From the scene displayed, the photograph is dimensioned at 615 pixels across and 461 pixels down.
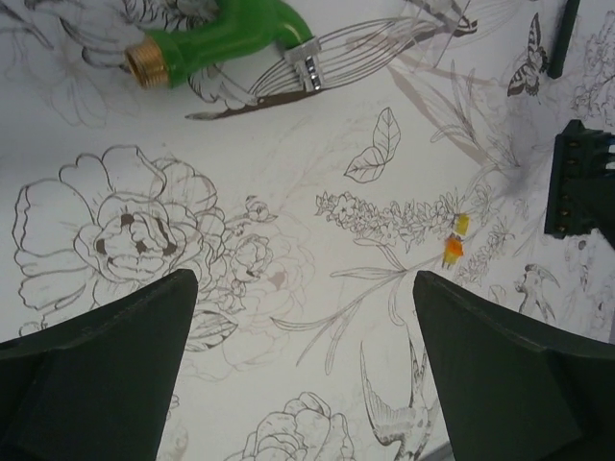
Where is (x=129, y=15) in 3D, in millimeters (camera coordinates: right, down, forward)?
(-91, -110, 189)

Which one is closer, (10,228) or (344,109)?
(10,228)

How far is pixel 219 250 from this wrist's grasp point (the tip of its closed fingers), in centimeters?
9.9

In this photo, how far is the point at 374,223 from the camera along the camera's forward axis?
0.993 feet

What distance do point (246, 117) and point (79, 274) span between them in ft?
0.421

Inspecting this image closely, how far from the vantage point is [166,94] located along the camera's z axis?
0.669ft

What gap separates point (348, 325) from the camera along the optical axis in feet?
1.003

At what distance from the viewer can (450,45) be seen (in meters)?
0.317

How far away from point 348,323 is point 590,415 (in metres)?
0.250

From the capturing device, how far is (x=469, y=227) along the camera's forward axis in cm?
37.3

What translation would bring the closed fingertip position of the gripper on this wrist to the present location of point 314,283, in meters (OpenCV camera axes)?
(0.011, 0.021, 0.131)

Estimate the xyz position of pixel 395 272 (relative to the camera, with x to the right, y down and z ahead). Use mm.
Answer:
(76, 35, 326)

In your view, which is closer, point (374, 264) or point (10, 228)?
point (10, 228)

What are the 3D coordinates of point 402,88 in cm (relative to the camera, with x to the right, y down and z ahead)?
(7.4, -11.3, 29.6)

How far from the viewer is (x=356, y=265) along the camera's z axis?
300 millimetres

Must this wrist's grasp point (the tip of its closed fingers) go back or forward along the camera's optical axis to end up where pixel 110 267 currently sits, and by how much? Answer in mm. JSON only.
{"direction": "forward", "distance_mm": 53}

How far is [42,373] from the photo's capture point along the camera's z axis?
6.5 cm

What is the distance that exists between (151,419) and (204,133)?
0.157 metres

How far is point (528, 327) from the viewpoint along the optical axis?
87 millimetres

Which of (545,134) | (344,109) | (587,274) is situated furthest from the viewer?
(587,274)

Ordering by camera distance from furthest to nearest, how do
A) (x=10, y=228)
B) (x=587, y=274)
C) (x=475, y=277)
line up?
(x=587, y=274), (x=475, y=277), (x=10, y=228)

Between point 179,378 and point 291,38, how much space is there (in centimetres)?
21.8

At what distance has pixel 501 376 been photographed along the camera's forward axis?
0.084m

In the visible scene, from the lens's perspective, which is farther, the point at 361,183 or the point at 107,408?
the point at 361,183

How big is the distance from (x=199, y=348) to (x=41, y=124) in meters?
0.151

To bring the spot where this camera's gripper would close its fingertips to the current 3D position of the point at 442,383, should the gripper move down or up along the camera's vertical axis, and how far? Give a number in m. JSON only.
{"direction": "down", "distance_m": 0.031}

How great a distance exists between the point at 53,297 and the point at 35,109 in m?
0.093
